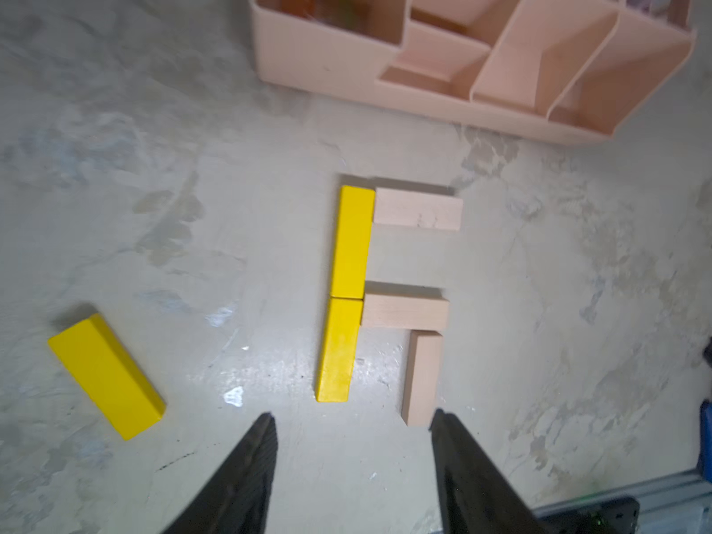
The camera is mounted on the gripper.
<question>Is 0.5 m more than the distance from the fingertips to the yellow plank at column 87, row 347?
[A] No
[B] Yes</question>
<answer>[B] Yes</answer>
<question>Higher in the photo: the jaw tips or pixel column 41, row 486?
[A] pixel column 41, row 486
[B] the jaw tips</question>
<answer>[B] the jaw tips</answer>
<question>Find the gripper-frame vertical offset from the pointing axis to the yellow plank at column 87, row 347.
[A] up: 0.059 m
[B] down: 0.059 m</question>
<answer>[B] down: 0.059 m</answer>
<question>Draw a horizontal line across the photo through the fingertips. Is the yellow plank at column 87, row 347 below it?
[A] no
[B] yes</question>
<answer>[A] no</answer>
